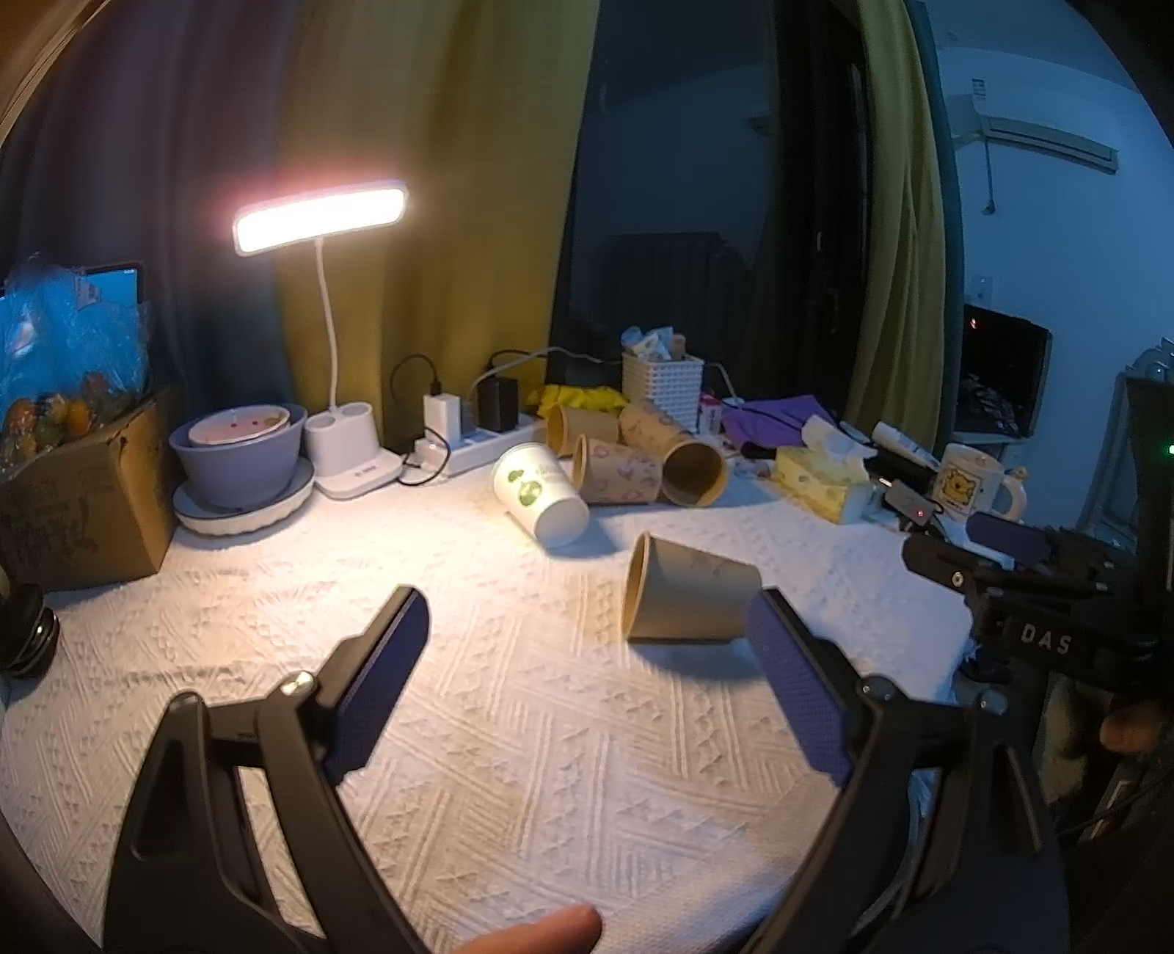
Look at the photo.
Working left-to-right across the frame, which of the cup at pixel (x=532, y=485) and the desk lamp at pixel (x=352, y=465) gets handled last, the cup at pixel (x=532, y=485) or the desk lamp at pixel (x=352, y=465)?
the cup

Is it false or true that the desk lamp at pixel (x=352, y=465) lies on the side of the cup at pixel (x=532, y=485) opposite the left?
false

To drag the plate at pixel (x=202, y=518) toward the middle of the image, which side of it do you hold, left or right?
right

To move the purple bowl at pixel (x=242, y=475) closer to the middle of the picture, which way would it have to go, right or left?
right

